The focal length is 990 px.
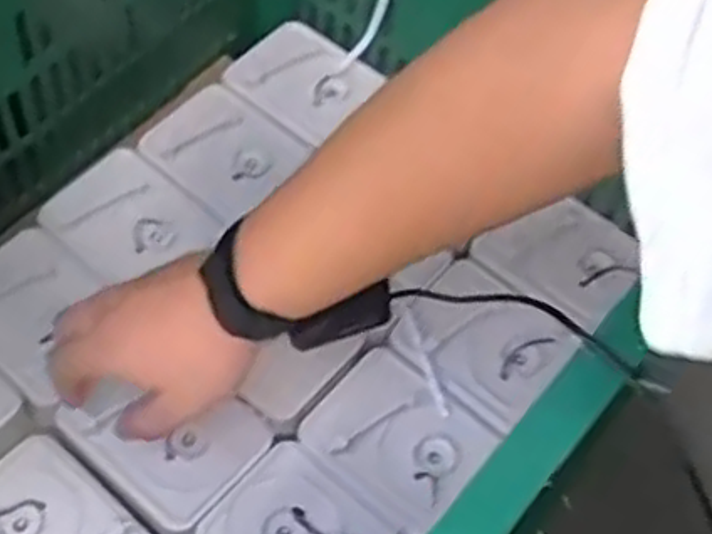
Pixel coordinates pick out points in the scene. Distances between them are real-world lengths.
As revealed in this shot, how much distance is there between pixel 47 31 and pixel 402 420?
0.366m

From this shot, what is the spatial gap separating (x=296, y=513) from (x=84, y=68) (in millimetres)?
364

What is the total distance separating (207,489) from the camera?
633mm

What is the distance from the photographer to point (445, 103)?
0.437 m

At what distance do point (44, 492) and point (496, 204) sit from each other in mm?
354

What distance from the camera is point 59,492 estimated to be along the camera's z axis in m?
0.619

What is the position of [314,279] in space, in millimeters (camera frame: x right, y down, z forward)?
(-22, 7, 504)

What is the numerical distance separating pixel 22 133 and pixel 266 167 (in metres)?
0.186

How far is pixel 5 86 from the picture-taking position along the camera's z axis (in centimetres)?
68.2

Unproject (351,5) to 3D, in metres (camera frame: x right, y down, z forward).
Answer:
(-0.005, -0.213, 0.818)

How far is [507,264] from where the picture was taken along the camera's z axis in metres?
0.733

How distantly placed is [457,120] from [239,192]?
34.9 cm

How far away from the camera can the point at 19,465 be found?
0.625 metres

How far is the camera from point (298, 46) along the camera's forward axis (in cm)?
83.1

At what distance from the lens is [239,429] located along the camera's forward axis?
658 mm

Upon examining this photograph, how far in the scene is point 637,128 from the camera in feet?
1.162

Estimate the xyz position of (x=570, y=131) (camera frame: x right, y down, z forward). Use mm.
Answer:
(88, -56, 420)
